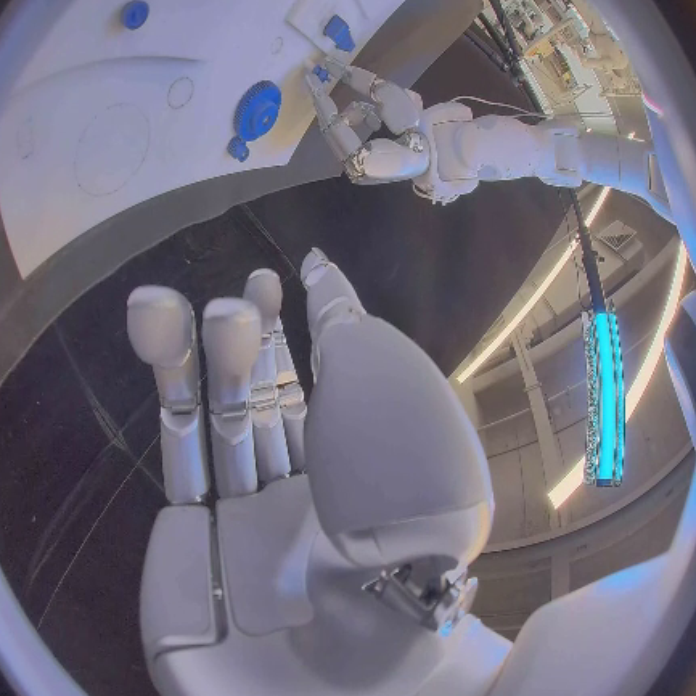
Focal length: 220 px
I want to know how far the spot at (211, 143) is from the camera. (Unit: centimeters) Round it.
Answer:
About 16 cm from the camera.
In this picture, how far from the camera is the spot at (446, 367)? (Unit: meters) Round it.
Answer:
About 1.15 m from the camera.
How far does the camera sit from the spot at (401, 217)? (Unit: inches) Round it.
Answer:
The spot at (401, 217) sits about 30 in away.
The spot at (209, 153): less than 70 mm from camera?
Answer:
no
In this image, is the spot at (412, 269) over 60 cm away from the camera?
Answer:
yes
